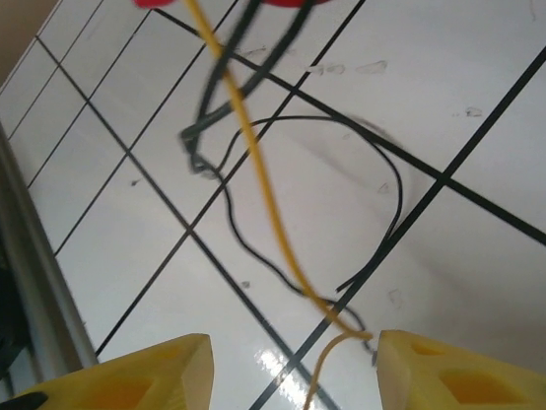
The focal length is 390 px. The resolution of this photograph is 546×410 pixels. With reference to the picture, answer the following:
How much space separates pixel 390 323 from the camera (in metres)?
0.151

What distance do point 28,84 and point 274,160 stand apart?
0.378 metres

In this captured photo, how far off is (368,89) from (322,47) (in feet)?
0.145

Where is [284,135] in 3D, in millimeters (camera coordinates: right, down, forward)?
(6, -38, 212)

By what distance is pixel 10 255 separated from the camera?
1.115ft

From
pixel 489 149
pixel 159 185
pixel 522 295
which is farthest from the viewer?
pixel 159 185

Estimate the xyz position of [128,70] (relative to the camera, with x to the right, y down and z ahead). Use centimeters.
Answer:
(-12.0, -11.2, 32.8)

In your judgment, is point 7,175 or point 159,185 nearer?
point 159,185

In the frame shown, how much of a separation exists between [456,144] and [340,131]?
0.056m

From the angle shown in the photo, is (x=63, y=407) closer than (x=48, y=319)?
Yes

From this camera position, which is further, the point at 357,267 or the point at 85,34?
the point at 85,34

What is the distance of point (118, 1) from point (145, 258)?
27.8 centimetres

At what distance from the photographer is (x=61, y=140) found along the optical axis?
35.7 centimetres

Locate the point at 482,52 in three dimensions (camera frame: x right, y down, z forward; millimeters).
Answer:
(91, -66, 165)

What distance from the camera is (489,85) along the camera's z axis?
0.159 meters

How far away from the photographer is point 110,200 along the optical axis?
284mm

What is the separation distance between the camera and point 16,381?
0.907 ft

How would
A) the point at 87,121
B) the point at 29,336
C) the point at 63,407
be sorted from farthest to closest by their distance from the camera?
the point at 87,121 > the point at 29,336 > the point at 63,407

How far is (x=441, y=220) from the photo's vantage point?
6.02 inches

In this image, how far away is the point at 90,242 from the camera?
11.06 inches

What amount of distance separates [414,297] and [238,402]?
0.094m

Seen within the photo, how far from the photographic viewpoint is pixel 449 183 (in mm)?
155

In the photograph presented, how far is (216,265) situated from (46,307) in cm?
15.8
